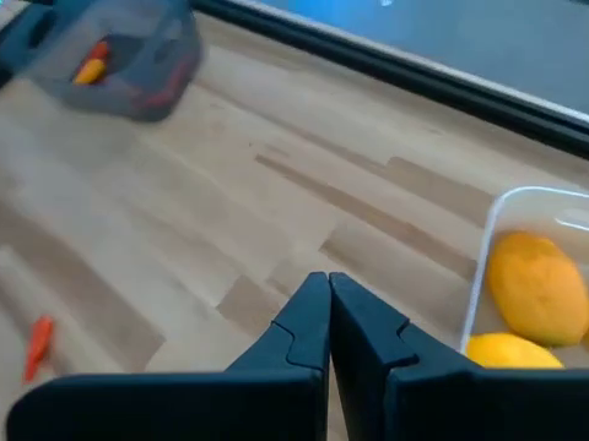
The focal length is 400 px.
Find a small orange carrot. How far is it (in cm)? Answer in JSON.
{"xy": [44, 325], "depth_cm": 36.7}
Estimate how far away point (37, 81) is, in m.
0.454
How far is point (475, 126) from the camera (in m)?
0.360
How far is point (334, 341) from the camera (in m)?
0.090
